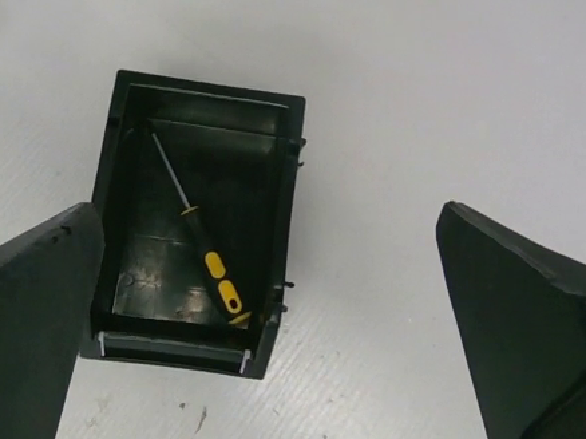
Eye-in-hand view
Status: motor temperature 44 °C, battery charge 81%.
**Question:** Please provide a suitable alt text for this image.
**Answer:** A screwdriver with a black and yellow handle lies in a dark plastic bin on a pale surface, between two dark gripper fingers.

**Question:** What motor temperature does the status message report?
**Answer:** 44 °C

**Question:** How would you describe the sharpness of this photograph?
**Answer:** Slightly soft and grainy

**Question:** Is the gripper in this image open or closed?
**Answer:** Open

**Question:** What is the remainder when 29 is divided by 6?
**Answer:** The remainder is 5.

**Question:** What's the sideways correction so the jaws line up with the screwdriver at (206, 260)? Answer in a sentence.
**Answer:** The lateral shift required before the jaws line up with the screwdriver at (206, 260) is 0.046 metres to the left.

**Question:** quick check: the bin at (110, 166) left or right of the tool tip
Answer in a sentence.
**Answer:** For alignment with the bin at (110, 166), the direction of travel is left.

